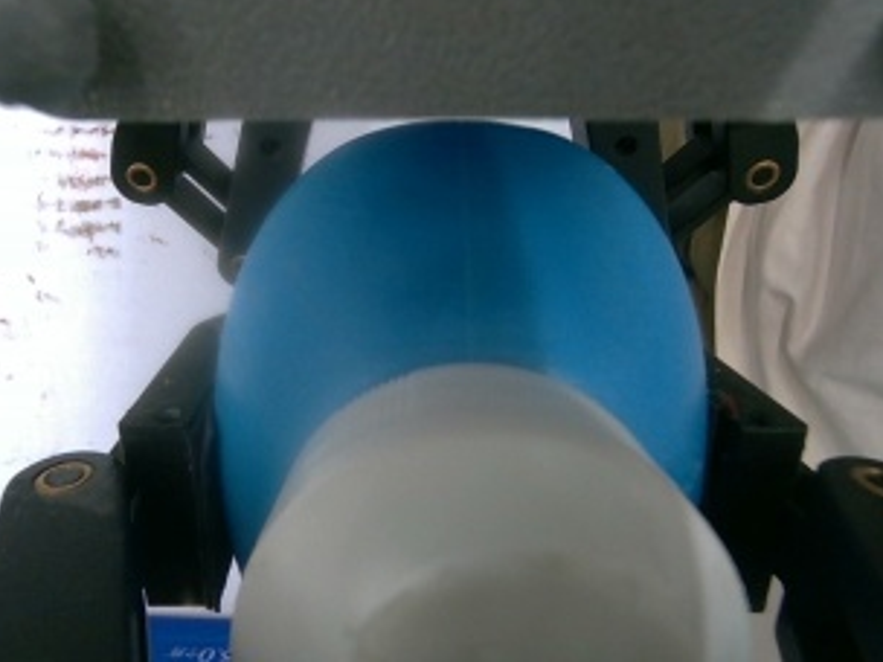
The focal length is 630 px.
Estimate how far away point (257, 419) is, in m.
0.079
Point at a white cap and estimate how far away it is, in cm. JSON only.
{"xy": [483, 535], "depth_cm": 4.8}
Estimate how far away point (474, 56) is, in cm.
4.7
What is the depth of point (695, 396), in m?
0.081
